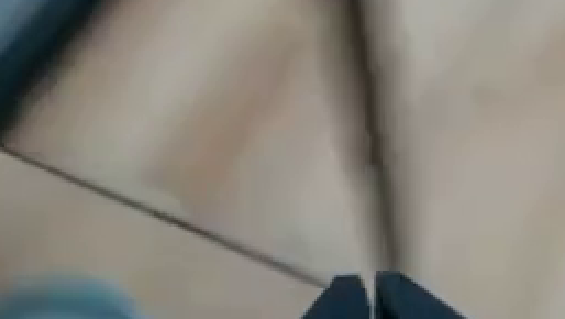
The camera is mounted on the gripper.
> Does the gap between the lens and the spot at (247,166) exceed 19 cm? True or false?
true
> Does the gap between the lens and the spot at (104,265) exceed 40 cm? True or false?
false
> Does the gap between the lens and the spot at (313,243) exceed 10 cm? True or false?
true
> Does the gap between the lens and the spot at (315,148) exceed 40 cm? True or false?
false
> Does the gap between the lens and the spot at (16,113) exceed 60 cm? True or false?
false
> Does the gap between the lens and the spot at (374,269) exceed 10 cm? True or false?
true
